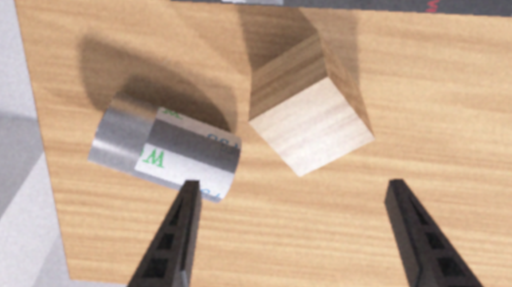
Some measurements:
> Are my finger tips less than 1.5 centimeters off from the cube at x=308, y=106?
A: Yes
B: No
B
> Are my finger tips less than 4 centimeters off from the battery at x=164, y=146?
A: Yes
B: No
B
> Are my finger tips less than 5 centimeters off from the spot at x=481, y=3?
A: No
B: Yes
A
